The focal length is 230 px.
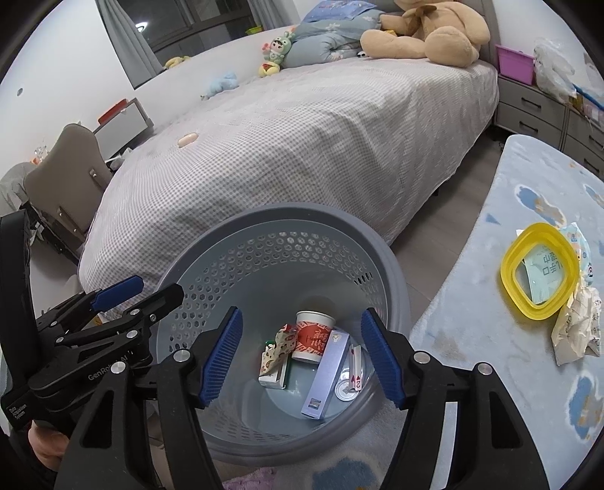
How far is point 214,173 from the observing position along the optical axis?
0.299 metres

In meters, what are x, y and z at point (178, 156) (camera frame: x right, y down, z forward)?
(-0.248, -0.193, 0.389)

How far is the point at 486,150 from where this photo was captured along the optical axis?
2.915 feet

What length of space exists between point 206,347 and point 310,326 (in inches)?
11.94

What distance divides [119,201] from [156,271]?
21.2 cm

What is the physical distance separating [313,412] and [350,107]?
0.508 meters

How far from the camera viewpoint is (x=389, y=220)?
0.570 m

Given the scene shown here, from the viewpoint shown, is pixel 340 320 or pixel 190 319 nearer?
pixel 190 319

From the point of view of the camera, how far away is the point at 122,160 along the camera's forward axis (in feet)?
2.915

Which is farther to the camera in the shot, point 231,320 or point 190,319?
point 190,319

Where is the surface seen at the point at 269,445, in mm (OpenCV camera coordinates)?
(-21, 125, 110)

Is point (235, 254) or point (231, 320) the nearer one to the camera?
point (231, 320)

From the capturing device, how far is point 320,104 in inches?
14.09

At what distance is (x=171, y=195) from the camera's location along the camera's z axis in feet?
0.941

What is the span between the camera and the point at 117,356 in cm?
8.1

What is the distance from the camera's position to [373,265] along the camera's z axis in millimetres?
201

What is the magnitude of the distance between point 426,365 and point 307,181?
1.099ft

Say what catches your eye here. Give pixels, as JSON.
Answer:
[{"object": "pale blue patterned tablecloth", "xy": [529, 189]}, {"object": "crumpled beige paper wrapper", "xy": [576, 328]}, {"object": "yellow plastic ring-shaped lid", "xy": [508, 264]}]
